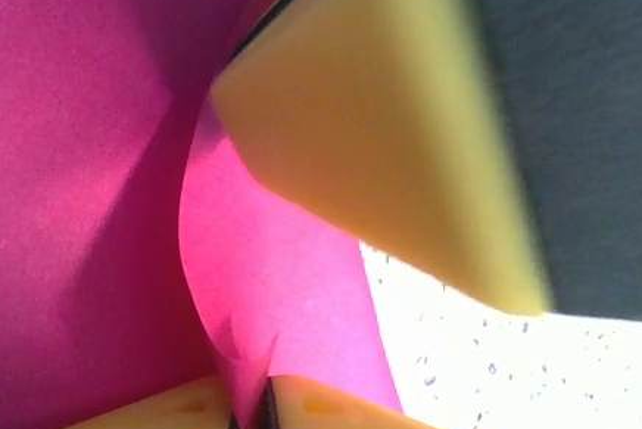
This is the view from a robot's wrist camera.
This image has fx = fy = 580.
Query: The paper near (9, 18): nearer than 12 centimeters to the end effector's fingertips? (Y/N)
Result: Y
